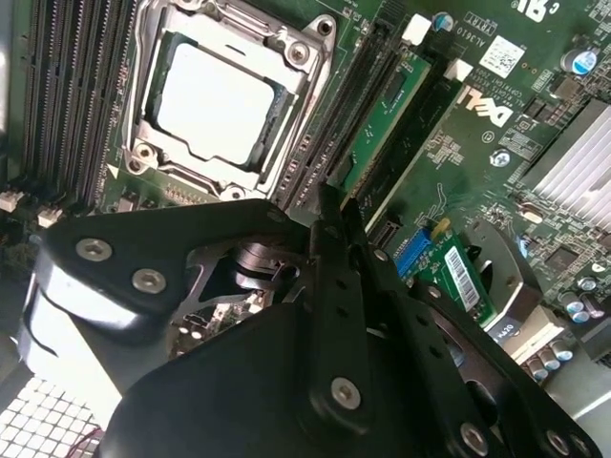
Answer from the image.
Q: Camera-wise, the point at (x=207, y=384) or the point at (x=194, y=33), which is closer?
A: the point at (x=207, y=384)
Q: How far is the point at (x=489, y=59) from where the picture was taken?
A: 14.7 cm
Q: How much distance separates the camera from the point at (x=145, y=69)?
A: 15.8 cm
Q: For the point at (x=265, y=282) and the point at (x=20, y=16), whose distance to the camera is larger?
A: the point at (x=20, y=16)
Q: Is it more than 6 cm from the camera to the point at (x=572, y=22)?
A: yes
Q: Checking: how far is the point at (x=207, y=384) from the point at (x=265, y=282)?
A: 5.1 cm
Q: how far away is the point at (x=20, y=16) from the point at (x=489, y=59)
A: 19.1 cm
